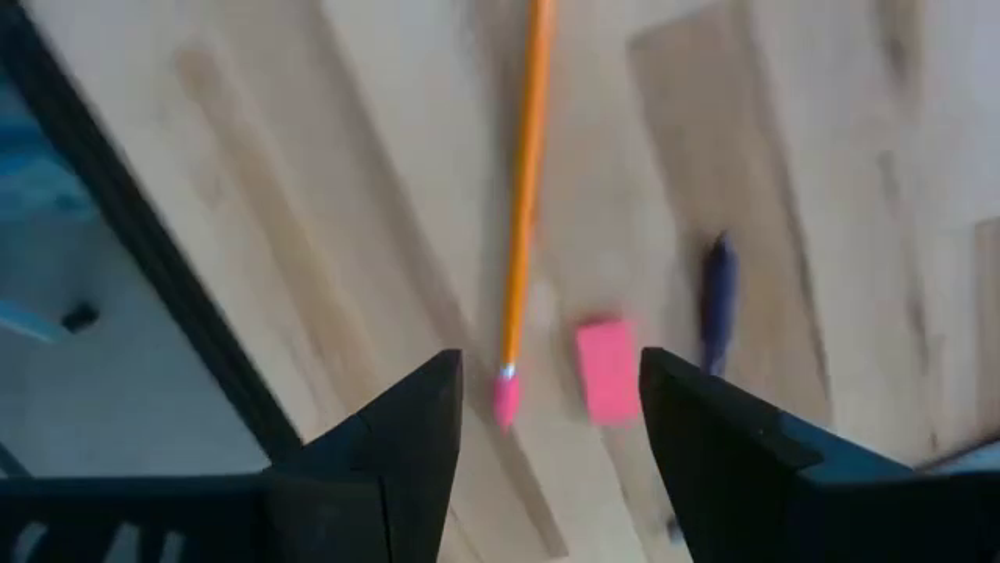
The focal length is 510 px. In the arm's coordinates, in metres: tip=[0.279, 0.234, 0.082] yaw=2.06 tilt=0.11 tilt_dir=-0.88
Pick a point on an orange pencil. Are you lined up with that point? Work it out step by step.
Orange pencil: pixel (524, 235)
Going straight down, the gripper lands at: (565, 245)
Offset right in the image: about -0.015 m
Offset up in the image: about 0.004 m
Image right, in the arm's axes = (cos(yaw), sin(yaw)) = (cos(2.06), sin(2.06)) = (-0.470, 0.883)
Image up, in the arm's axes = (-sin(yaw), cos(yaw)) = (-0.883, -0.470)
Move = offset right * image right + offset up * image up = -0.015 * (-0.470, 0.883) + 0.004 * (-0.883, -0.470) = (0.004, -0.015) m
New position = tip + move = (0.279, 0.234) + (0.004, -0.015) = (0.283, 0.219) m
Distance to move = sqrt(0.004^2 + (-0.015)^2) = 0.016 m
Lined up (within 0.02 m)? 0.016 < 0.02, so yes
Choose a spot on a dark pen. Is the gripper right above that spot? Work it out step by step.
Dark pen: pixel (717, 297)
Going straight down, the gripper lands at: (565, 245)
Offset right in the image: about 0.059 m
Offset up in the image: about -0.019 m
Image right, in the arm's axes = (cos(yaw), sin(yaw)) = (cos(2.06), sin(2.06)) = (-0.470, 0.883)
Image up, in the arm's axes = (-sin(yaw), cos(yaw)) = (-0.883, -0.470)
Move = offset right * image right + offset up * image up = 0.059 * (-0.470, 0.883) + (-0.019) * (-0.883, -0.470) = (-0.011, 0.061) m
New position = tip + move = (0.279, 0.234) + (-0.011, 0.061) = (0.268, 0.295) m
Distance to move = sqrt((-0.011)^2 + 0.061^2) = 0.062 m
Lined up (within 0.02 m)? 0.062 >= 0.02, so no
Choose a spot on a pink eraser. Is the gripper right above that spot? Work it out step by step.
Pink eraser: pixel (607, 371)
Going straight down, the gripper lands at: (565, 245)
Offset right in the image: about 0.019 m
Offset up in the image: about -0.051 m
Image right, in the arm's axes = (cos(yaw), sin(yaw)) = (cos(2.06), sin(2.06)) = (-0.470, 0.883)
Image up, in the arm's axes = (-sin(yaw), cos(yaw)) = (-0.883, -0.470)
Move = offset right * image right + offset up * image up = 0.019 * (-0.470, 0.883) + (-0.051) * (-0.883, -0.470) = (0.036, 0.041) m
New position = tip + move = (0.279, 0.234) + (0.036, 0.041) = (0.315, 0.275) m
Distance to move = sqrt(0.036^2 + 0.041^2) = 0.055 m
Lined up (within 0.02 m)? 0.055 >= 0.02, so no
